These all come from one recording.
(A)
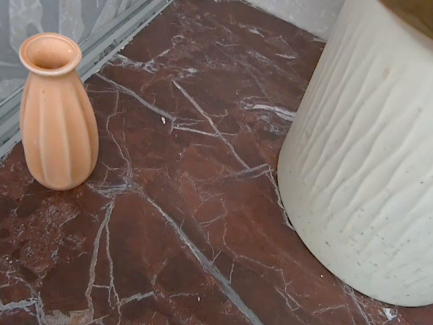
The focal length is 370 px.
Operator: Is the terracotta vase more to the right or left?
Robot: Left.
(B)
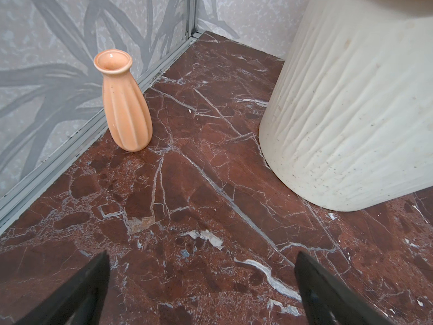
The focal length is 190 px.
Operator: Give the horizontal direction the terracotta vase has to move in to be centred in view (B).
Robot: Right.
